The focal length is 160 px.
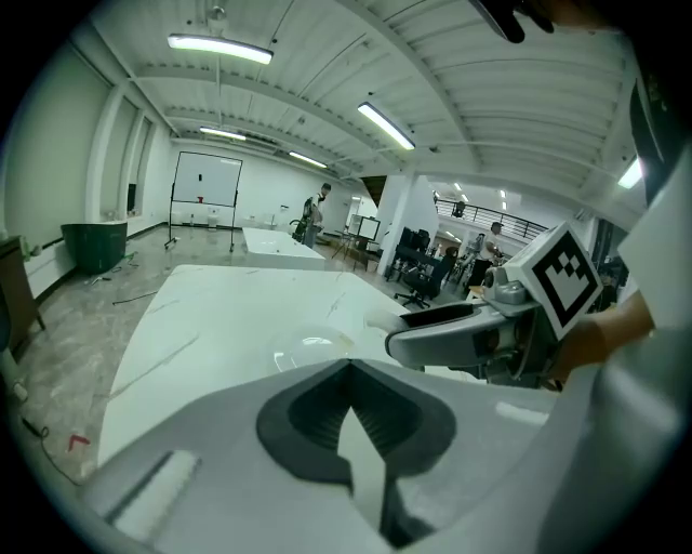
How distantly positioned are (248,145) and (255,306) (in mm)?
5567

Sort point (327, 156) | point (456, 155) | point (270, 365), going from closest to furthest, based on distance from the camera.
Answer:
point (270, 365) → point (456, 155) → point (327, 156)

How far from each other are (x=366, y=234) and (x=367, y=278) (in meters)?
0.985

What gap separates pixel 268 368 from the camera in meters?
0.220

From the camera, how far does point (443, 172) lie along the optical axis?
108.45 inches

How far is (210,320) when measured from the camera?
0.259 meters

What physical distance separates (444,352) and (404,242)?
4.426 meters

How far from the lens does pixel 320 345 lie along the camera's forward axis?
0.303m

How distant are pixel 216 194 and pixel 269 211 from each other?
249.9cm

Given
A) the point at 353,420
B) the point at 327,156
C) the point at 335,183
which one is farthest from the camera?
the point at 335,183

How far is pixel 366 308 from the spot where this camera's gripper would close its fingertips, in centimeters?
39.8

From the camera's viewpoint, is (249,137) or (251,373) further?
(249,137)

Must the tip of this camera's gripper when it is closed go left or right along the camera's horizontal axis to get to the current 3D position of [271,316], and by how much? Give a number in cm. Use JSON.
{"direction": "left", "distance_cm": 17.7}

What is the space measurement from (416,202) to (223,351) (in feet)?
15.968

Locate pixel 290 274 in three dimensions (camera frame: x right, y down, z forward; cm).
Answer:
(-21.4, -1.2, 59.1)

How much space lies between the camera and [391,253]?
3.920 m

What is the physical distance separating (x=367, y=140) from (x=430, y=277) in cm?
303.3

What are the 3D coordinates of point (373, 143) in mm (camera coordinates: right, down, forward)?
(556, -2872, 2889)

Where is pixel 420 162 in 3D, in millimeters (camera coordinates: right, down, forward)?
(1662, -2634, 3110)

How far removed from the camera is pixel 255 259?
1311 millimetres

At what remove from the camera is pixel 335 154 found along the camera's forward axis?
4103mm

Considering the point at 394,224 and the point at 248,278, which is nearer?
the point at 248,278

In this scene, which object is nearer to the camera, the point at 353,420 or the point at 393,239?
the point at 353,420

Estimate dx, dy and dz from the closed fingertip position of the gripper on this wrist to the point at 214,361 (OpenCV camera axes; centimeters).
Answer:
(-20.9, 7.4, 8.0)

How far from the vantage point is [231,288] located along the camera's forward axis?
1.274 feet

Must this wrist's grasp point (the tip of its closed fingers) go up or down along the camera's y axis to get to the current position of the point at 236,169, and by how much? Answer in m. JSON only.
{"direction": "up", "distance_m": 2.097}

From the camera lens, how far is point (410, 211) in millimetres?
3877
